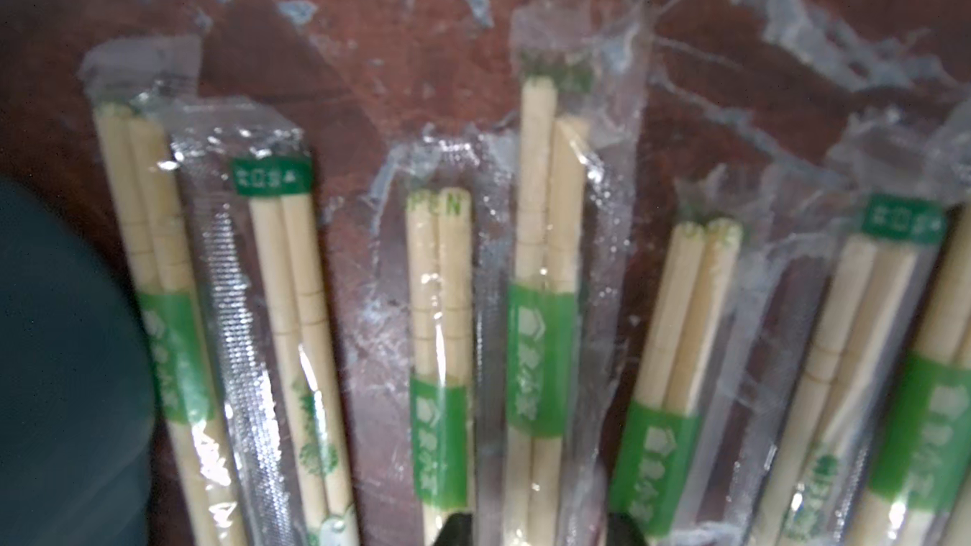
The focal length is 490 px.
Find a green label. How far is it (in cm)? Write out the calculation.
Location: (941, 407)
Opposite edges: (910, 507), (955, 368)
Size in pixels = sqrt((955 - 910)**2 + (507 - 368)**2) = 146 px
True size ~ 2.6 cm
Depth = focal length * true size / size in pixels = 490 * 2.6 / 146 = 8.7 cm
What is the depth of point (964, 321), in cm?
7.8
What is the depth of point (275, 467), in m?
0.105
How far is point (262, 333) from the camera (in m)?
0.095
